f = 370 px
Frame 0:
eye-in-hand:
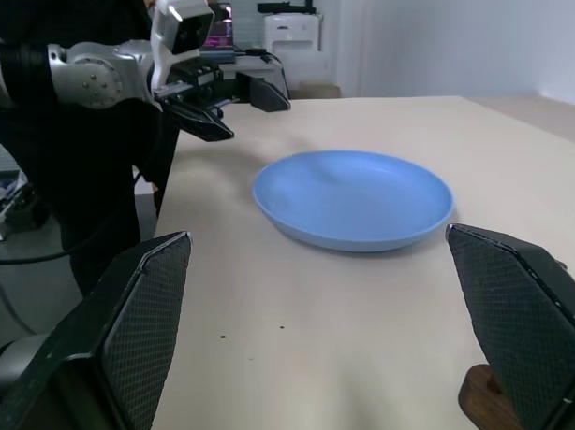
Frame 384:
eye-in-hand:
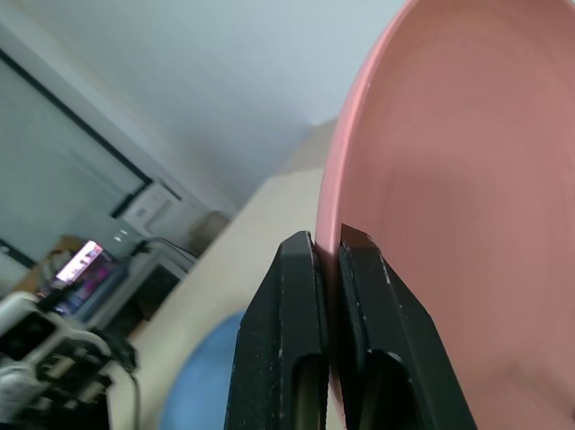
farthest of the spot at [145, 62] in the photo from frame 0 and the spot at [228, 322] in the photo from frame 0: The spot at [145, 62] in the photo from frame 0.
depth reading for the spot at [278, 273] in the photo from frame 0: 27.6 cm.
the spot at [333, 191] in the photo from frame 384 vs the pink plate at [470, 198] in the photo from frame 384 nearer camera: The spot at [333, 191] in the photo from frame 384.
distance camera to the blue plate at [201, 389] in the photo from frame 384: 47.3 cm.
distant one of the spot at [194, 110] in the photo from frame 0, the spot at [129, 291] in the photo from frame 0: The spot at [194, 110] in the photo from frame 0.
